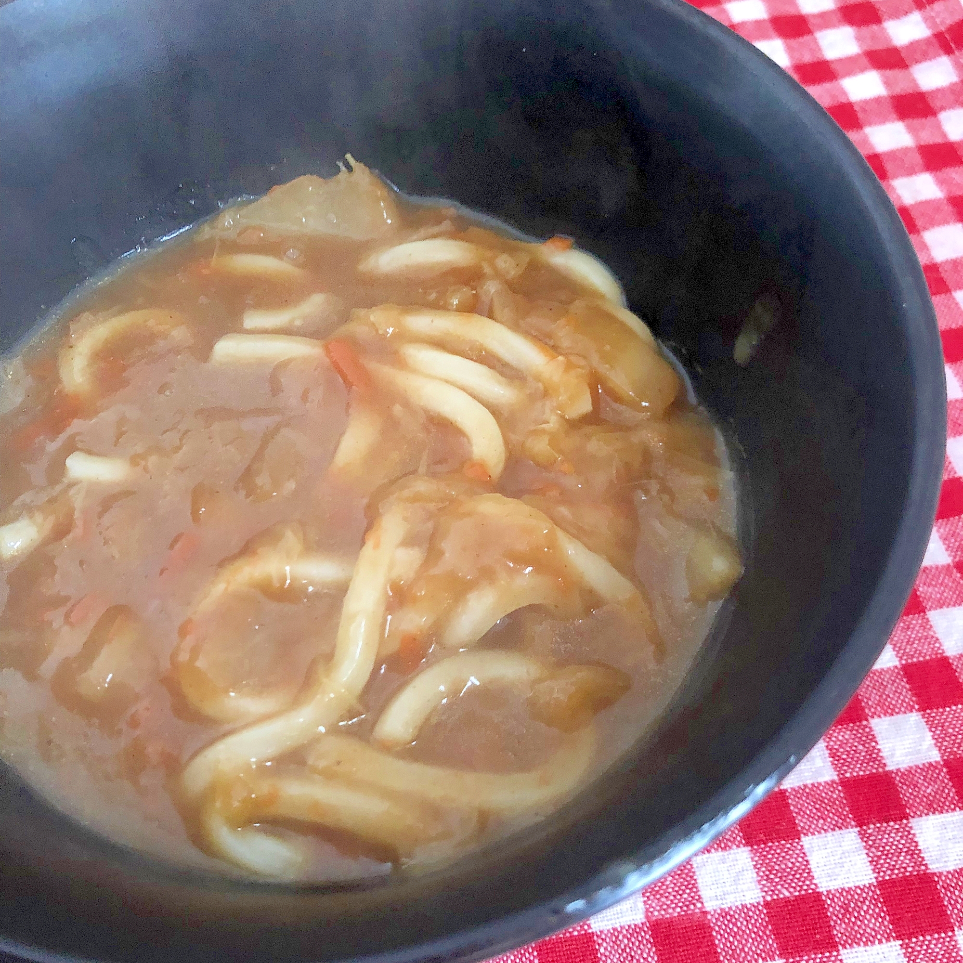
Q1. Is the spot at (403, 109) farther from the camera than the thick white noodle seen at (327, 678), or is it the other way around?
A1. spot at (403, 109)

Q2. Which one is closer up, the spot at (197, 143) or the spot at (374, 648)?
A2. spot at (374, 648)

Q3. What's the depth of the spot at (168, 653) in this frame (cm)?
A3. 19.1

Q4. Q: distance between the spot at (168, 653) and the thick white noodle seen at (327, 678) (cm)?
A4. 2.6

